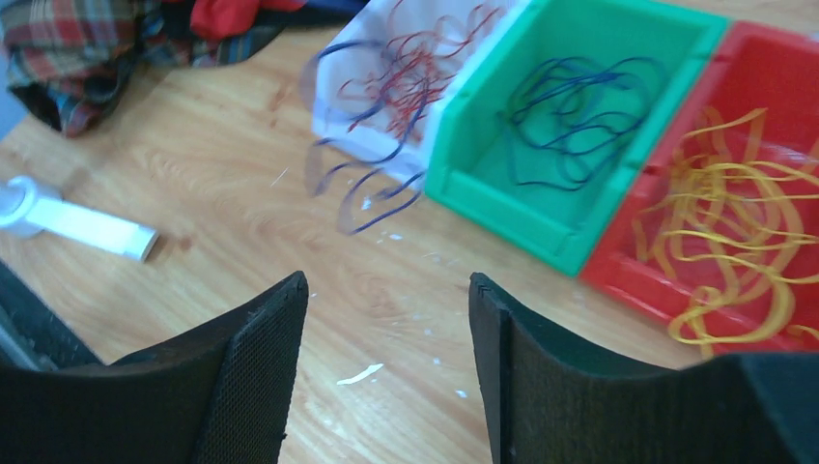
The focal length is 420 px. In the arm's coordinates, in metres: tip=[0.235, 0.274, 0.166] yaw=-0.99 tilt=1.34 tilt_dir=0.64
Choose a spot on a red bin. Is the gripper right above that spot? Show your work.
Red bin: at (637, 280)
Where the gripper would land: (446, 358)
Gap right in the image ≈ 0.118 m
Gap up in the image ≈ 0.032 m
Image right, in the arm's axes = (cos(yaw), sin(yaw)) = (cos(-0.99), sin(-0.99)) = (0.549, -0.836)
Image up, in the arm's axes = (-sin(yaw), cos(yaw)) = (0.836, 0.549)
Move = gap right × image right + gap up × image up = 0.118 × (0.549, -0.836) + 0.032 × (0.836, 0.549) = (0.092, -0.081) m
Target = tip + move = (0.235, 0.274) + (0.092, -0.081) = (0.327, 0.193) m
Length of the move = √(0.092² + (-0.081)²) = 0.123 m
Lined up (within 0.02 m)? 0.123 ≥ 0.02, so no
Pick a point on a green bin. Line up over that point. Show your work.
Green bin: at (503, 207)
Where the gripper would land: (446, 358)
Gap right in the image ≈ 0.047 m
Gap up in the image ≈ 0.088 m
Image right, in the arm's axes = (cos(yaw), sin(yaw)) = (cos(-0.99), sin(-0.99)) = (0.549, -0.836)
Image up, in the arm's axes = (-sin(yaw), cos(yaw)) = (0.836, 0.549)
Move = gap right × image right + gap up × image up = 0.047 × (0.549, -0.836) + 0.088 × (0.836, 0.549) = (0.099, 0.009) m
Target = tip + move = (0.235, 0.274) + (0.099, 0.009) = (0.334, 0.283) m
Length of the move = √(0.099² + 0.009²) = 0.099 m
Lined up before the move (within 0.02 m)? 0.099 ≥ 0.02, so no
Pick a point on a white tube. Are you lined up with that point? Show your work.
White tube: at (88, 225)
Where the gripper would land: (446, 358)
Gap right in the image ≈ -0.328 m
Gap up in the image ≈ 0.125 m
Image right, in the arm's axes = (cos(yaw), sin(yaw)) = (cos(-0.99), sin(-0.99)) = (0.549, -0.836)
Image up, in the arm's axes = (-sin(yaw), cos(yaw)) = (0.836, 0.549)
Move = gap right × image right + gap up × image up = -0.328 × (0.549, -0.836) + 0.125 × (0.836, 0.549) = (-0.076, 0.343) m
Target = tip + move = (0.235, 0.274) + (-0.076, 0.343) = (0.159, 0.617) m
Length of the move = √((-0.076)² + 0.343²) = 0.351 m
Lined up (within 0.02 m)? 0.351 ≥ 0.02, so no
